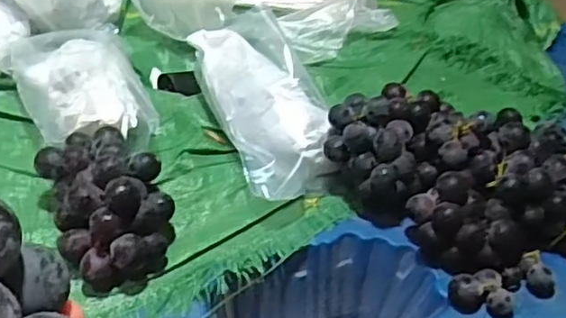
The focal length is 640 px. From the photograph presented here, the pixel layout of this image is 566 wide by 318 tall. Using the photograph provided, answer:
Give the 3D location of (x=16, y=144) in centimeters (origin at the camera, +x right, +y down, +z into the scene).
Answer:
(-29.7, -1.6, 71.2)

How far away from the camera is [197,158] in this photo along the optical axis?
71.8 cm

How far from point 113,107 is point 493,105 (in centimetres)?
49.8

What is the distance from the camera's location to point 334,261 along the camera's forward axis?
68.1 centimetres

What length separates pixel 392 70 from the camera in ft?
2.901

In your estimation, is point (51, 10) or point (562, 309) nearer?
point (562, 309)

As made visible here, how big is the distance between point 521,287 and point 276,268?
24.4cm

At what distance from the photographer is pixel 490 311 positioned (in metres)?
0.615

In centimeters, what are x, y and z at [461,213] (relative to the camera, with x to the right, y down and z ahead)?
(17.4, 5.3, 62.6)

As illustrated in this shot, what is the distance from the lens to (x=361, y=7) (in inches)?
37.18

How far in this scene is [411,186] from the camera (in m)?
0.678

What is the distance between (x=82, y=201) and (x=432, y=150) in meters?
0.363

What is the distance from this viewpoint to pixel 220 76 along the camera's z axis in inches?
29.44

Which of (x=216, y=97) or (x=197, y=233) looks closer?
(x=197, y=233)

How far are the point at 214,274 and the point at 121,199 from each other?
117 millimetres

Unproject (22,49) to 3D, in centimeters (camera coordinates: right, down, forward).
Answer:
(-30.5, -12.9, 74.8)

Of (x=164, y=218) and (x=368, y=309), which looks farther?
(x=368, y=309)

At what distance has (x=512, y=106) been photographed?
0.851m

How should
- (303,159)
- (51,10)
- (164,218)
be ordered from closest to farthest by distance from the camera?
(164,218) < (303,159) < (51,10)

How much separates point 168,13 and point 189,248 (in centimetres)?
39.3

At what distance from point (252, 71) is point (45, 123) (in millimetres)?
231

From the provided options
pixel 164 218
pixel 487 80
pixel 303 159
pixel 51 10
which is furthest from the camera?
pixel 487 80

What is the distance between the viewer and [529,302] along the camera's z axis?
2.071 ft
